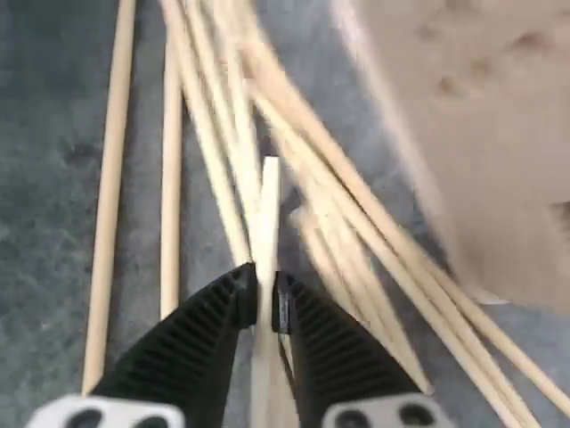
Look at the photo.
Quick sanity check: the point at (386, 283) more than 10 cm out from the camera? yes
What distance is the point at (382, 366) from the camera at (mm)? about 91 mm
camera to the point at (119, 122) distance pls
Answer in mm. about 139 mm
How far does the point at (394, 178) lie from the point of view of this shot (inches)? about 6.4 in
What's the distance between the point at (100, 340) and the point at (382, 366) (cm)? about 9.3 cm
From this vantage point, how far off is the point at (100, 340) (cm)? about 13.4 cm
